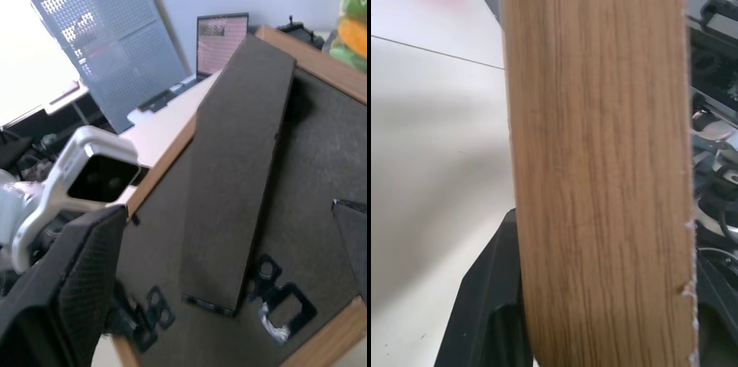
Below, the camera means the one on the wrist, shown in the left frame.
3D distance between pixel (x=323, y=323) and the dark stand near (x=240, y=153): 0.08 m
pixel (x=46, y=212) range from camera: 0.21 m
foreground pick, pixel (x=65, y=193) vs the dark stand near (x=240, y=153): the dark stand near (x=240, y=153)
